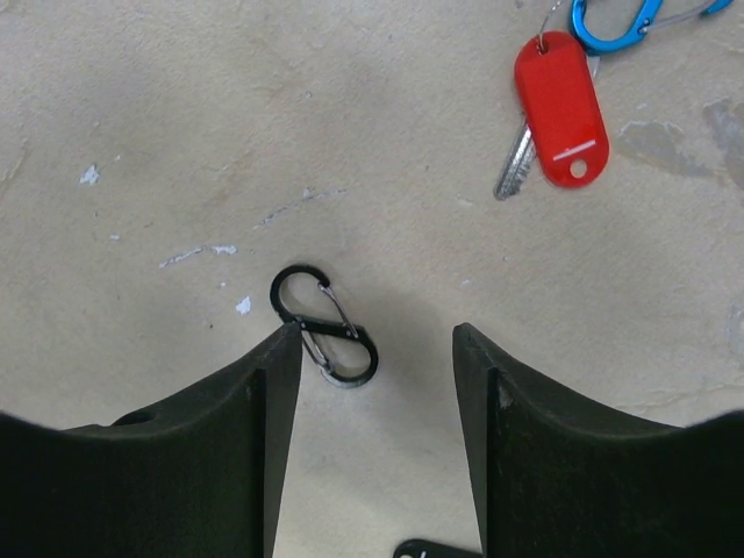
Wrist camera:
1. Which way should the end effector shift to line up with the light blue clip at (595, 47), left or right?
Right.
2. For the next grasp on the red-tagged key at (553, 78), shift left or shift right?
Right.
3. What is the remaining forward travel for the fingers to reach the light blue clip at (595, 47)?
6.0cm.
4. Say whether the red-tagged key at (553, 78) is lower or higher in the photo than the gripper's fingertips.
Higher.
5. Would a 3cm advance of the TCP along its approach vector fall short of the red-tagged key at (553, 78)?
Yes.
